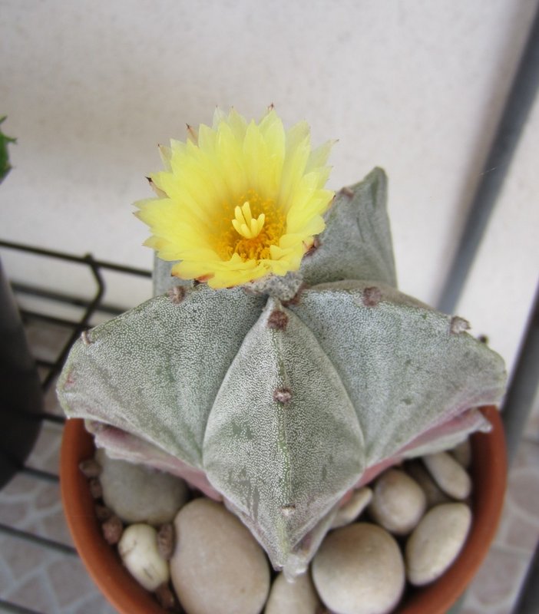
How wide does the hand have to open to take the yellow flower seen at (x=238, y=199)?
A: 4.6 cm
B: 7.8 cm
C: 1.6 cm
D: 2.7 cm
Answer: A
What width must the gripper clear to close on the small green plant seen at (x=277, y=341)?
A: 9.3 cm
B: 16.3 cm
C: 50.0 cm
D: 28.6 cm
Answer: A
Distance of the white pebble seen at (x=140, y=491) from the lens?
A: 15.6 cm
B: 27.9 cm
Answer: B
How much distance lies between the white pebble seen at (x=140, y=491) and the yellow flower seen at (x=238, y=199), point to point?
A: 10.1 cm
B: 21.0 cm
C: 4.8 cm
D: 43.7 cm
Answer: A
